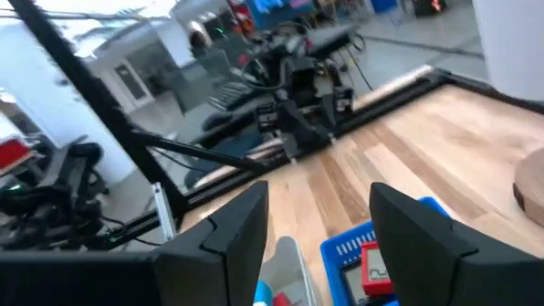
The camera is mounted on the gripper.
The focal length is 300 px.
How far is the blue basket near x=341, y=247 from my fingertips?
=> 29.8 centimetres.
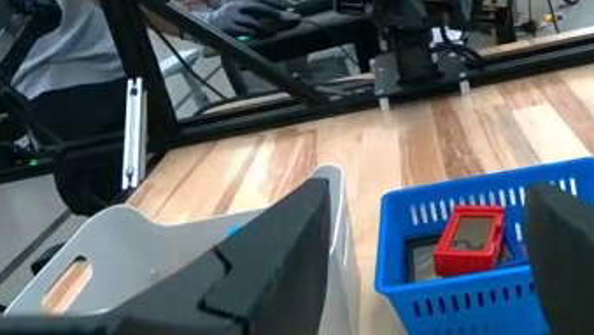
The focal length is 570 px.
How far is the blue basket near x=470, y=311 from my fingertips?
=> 22.8 centimetres.
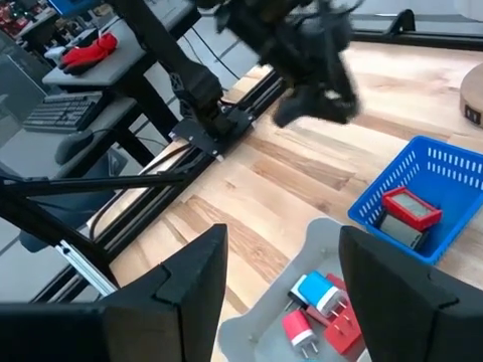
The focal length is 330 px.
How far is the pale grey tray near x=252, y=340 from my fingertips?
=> 34.9 centimetres.
